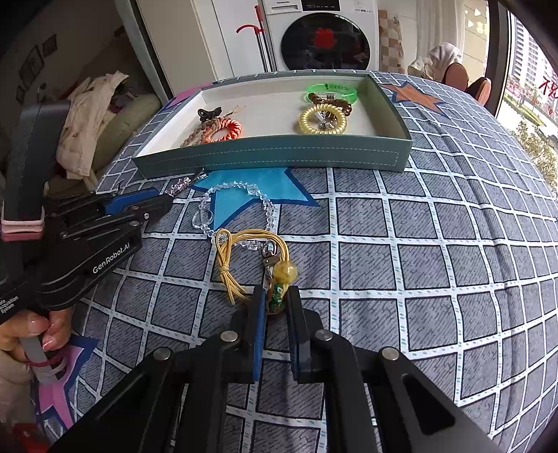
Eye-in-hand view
The spot at pixel (269, 73) or the checked tablecloth near (422, 245): which one is nearer the camera? the checked tablecloth near (422, 245)
Along the viewing direction, how far away is the spot at pixel (224, 356)? 2.6 in
How far do you reckon the spot at pixel (224, 356) is from the checked tablecloth near (422, 245)? 5.7 in
Check whether the distance from the camera to the spot at pixel (260, 170) exceeds 20 in. True or false? false
Distance of the spot at pixel (255, 355) from the lens? 2.7 in
From this vantage point, how far off is the spot at pixel (138, 347)? 4.6 in
